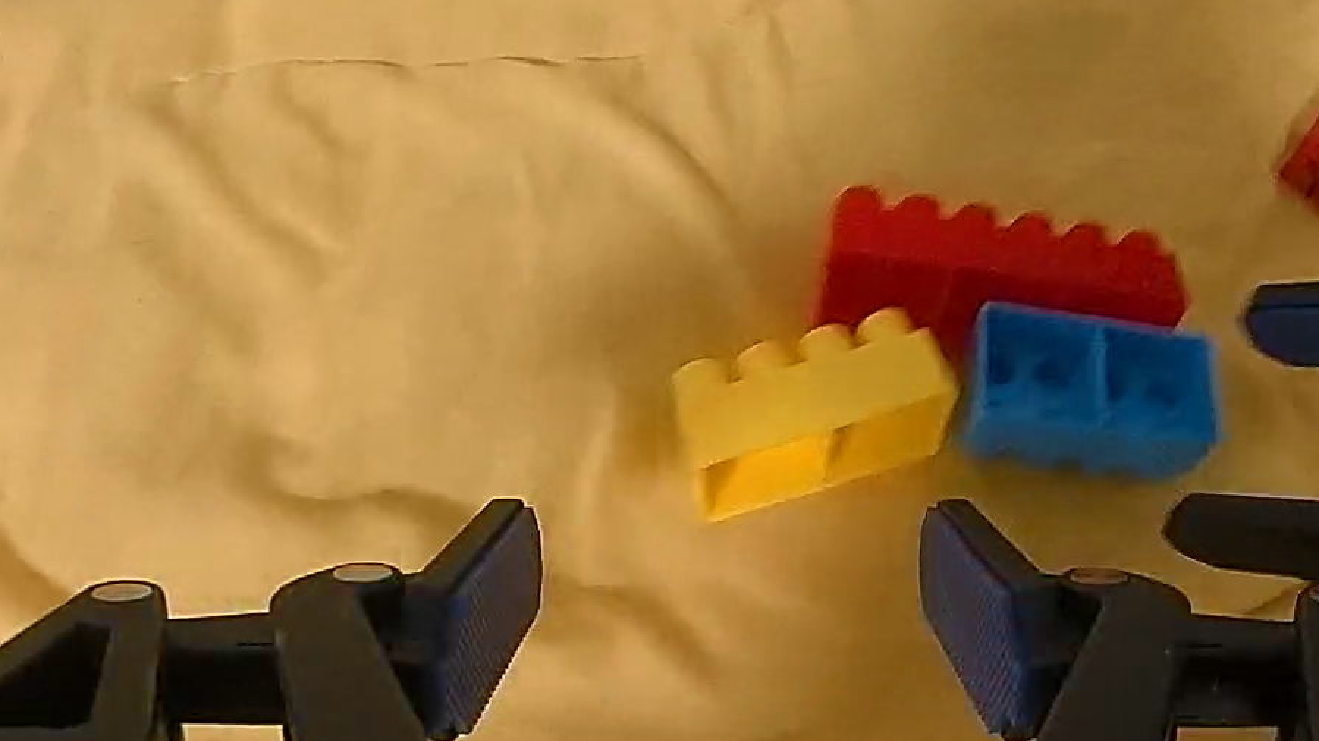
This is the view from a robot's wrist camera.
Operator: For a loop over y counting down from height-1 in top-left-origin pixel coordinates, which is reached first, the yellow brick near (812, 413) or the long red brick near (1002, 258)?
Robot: the yellow brick
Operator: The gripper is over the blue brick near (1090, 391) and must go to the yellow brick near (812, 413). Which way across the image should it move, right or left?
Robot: left
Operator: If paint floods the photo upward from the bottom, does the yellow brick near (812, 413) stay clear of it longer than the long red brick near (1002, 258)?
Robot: no
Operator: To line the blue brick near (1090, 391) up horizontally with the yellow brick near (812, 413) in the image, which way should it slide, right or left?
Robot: left
